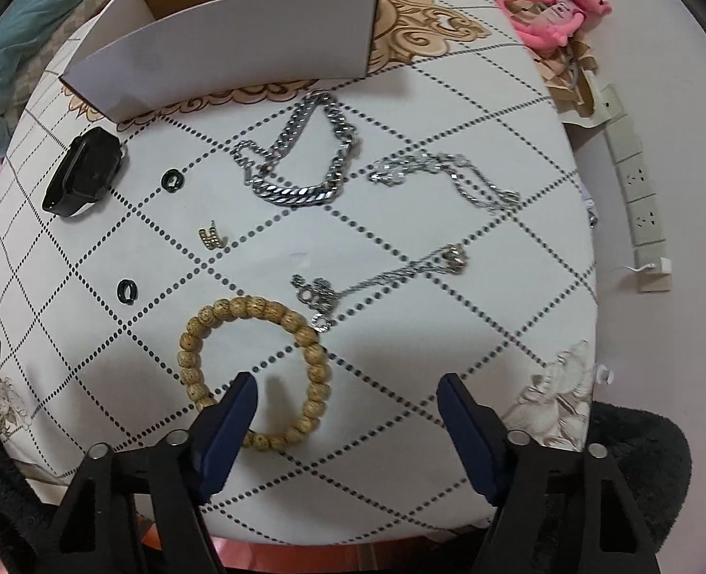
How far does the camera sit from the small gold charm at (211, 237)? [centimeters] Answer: About 13.5 cm.
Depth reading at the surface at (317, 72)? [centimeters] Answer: I'd estimate 14.0 cm.
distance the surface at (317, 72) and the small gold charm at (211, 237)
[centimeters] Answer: About 11.2 cm.
